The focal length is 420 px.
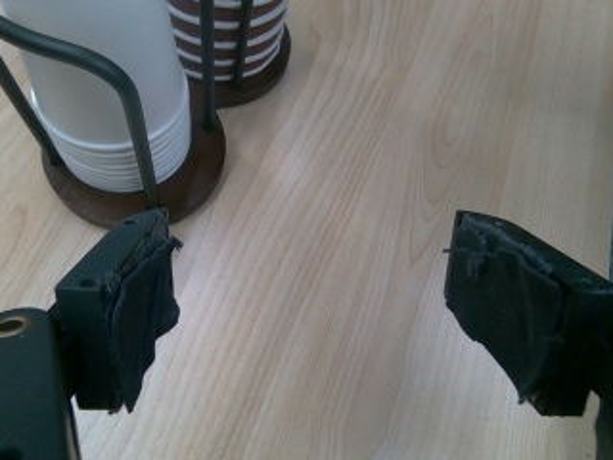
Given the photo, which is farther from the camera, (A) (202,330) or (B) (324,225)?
(B) (324,225)

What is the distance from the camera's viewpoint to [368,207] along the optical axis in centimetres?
27.2

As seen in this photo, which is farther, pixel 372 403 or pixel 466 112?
pixel 466 112

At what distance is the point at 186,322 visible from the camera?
0.721 feet

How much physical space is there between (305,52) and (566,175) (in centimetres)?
21.0

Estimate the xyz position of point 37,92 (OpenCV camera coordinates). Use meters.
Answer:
(-0.119, -0.061, 0.173)

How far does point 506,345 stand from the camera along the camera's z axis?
0.282 ft

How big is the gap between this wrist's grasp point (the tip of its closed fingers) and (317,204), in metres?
0.15

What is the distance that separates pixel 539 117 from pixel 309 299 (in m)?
0.24

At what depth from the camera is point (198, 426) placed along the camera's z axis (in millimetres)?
202

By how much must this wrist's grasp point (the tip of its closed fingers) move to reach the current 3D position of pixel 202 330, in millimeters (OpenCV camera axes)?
(-56, 52, 108)

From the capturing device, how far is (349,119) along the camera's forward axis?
11.69 inches

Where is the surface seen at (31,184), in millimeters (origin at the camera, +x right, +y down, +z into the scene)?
(-162, -27, 229)

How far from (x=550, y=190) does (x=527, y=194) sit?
0.02 meters

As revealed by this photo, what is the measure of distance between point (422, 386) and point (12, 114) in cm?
29.5

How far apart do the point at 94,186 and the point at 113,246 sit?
171 millimetres

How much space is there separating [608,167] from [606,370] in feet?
1.05

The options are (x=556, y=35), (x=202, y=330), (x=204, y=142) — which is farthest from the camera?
(x=556, y=35)

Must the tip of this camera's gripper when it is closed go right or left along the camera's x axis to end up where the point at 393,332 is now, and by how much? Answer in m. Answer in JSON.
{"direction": "right", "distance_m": 0.050}

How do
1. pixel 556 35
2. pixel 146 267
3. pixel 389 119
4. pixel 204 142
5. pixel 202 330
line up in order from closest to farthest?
1. pixel 146 267
2. pixel 202 330
3. pixel 204 142
4. pixel 389 119
5. pixel 556 35

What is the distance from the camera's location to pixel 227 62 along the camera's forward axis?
0.25 meters

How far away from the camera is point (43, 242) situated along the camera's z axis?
0.22 meters

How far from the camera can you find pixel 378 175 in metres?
0.28

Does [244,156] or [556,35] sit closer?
[244,156]

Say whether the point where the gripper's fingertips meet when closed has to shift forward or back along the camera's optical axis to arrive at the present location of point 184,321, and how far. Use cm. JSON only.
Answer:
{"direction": "forward", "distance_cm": 10.8}

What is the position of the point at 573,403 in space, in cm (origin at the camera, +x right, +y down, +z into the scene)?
(4.6, 3.0, 7.6)

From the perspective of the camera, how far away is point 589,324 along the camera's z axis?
0.235 feet
